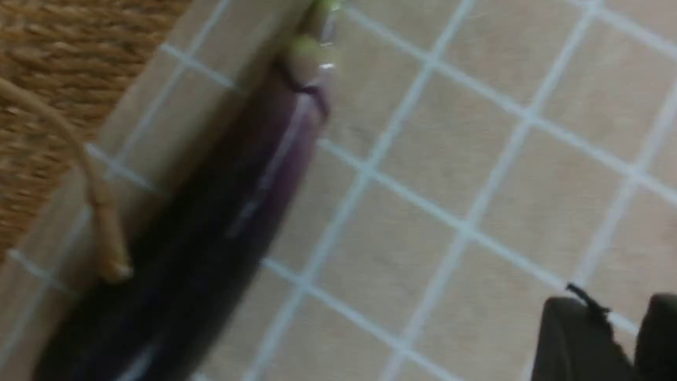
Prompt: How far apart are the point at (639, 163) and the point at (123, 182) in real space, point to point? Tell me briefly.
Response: 0.185 m

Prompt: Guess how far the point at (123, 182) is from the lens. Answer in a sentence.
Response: That's 0.260 m.

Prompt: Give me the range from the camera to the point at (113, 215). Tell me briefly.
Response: Estimated at 0.227 m.

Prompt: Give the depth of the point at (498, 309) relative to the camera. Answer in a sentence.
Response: I'd say 0.244 m.

